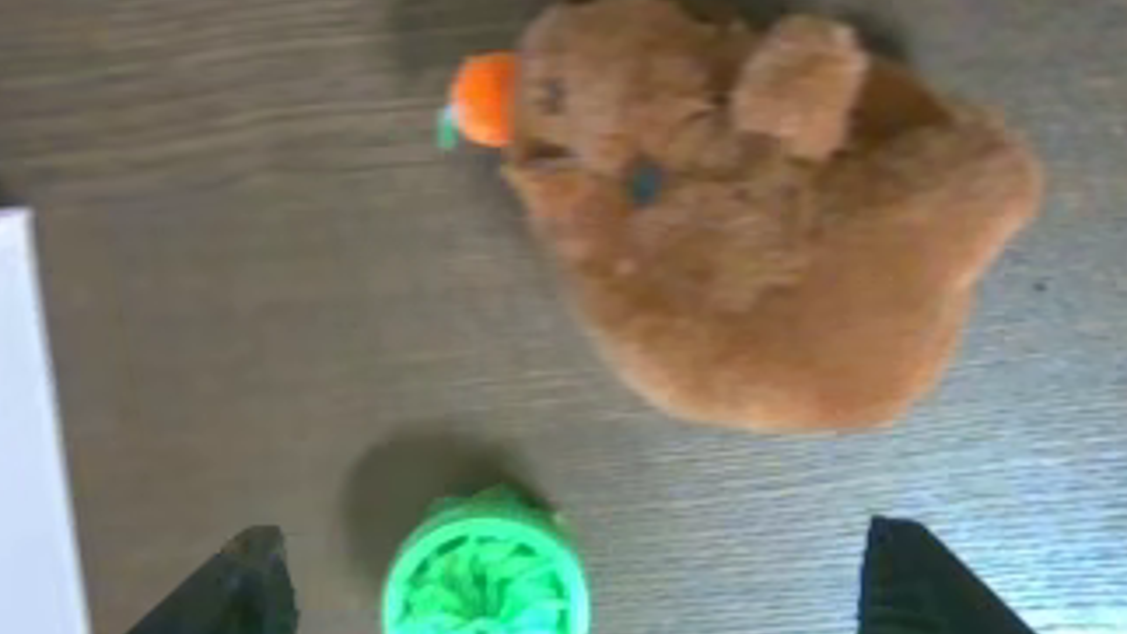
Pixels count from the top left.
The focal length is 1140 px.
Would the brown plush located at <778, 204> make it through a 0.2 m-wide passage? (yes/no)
Yes
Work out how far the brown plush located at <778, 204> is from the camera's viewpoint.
About 8.8 in
